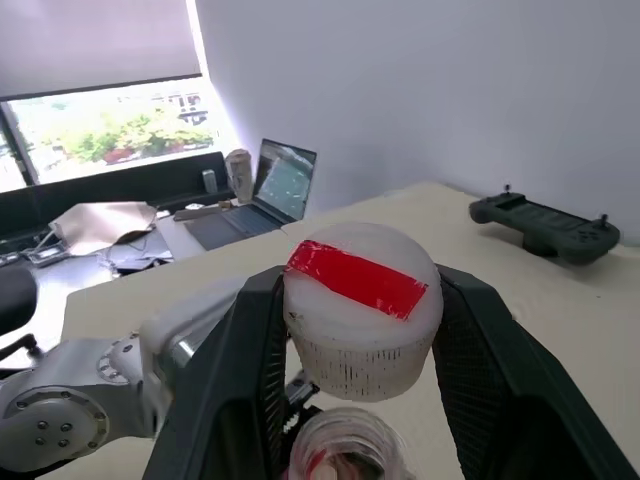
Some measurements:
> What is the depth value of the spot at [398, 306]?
3.1 in
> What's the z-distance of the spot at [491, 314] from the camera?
2.8 in
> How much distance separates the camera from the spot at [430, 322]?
3.1 in
